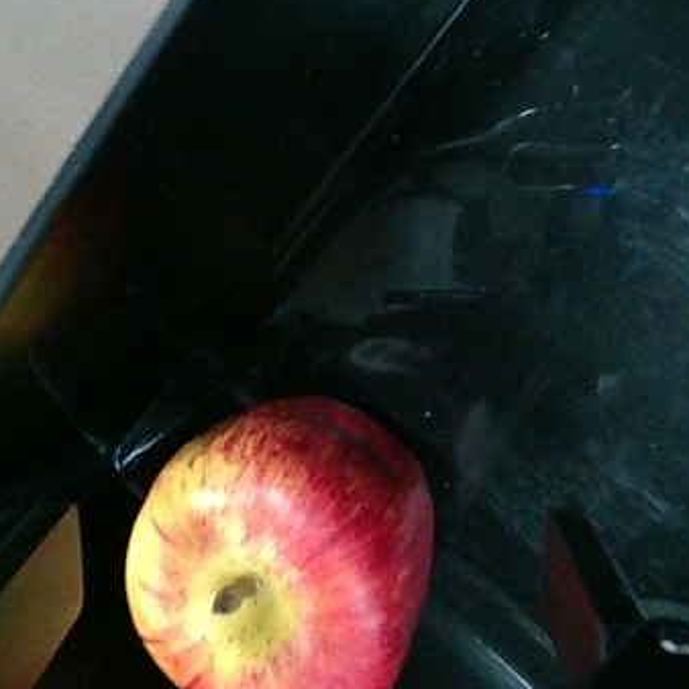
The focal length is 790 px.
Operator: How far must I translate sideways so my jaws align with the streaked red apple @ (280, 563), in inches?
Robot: left 0.3
